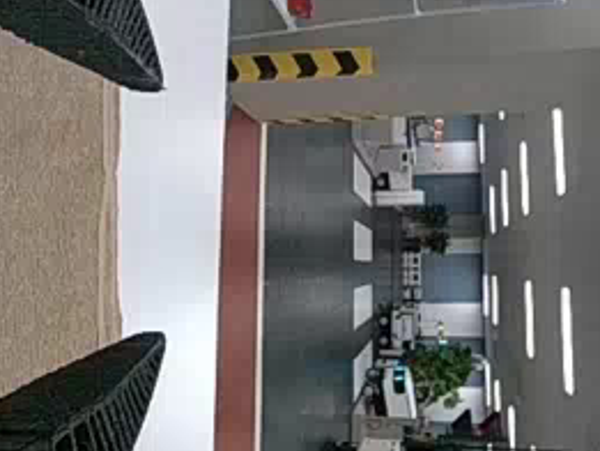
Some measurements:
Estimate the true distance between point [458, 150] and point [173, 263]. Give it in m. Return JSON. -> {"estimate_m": 11.2}
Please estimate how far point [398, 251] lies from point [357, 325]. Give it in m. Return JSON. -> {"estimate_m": 4.9}
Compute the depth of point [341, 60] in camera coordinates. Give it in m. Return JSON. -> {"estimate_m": 2.2}
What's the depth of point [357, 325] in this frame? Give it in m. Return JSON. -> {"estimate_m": 6.9}
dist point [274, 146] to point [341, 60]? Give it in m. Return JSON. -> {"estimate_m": 1.4}
